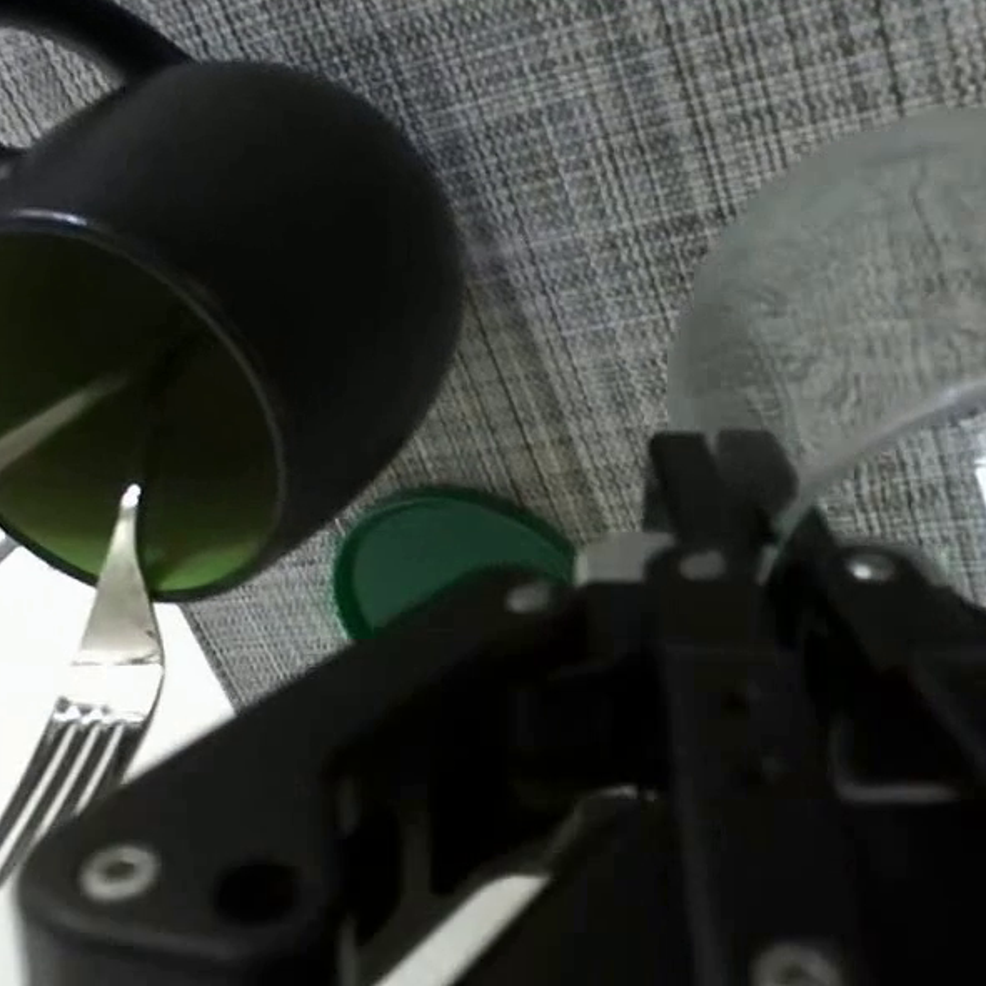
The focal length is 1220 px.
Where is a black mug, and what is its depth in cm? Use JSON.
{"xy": [217, 221], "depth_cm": 22.8}
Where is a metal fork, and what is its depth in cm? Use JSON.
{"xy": [114, 679], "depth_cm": 24.6}
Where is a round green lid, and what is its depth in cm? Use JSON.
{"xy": [439, 533], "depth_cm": 36.8}
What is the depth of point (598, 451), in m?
0.339
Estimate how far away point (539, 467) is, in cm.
34.9
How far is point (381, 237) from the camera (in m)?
0.259
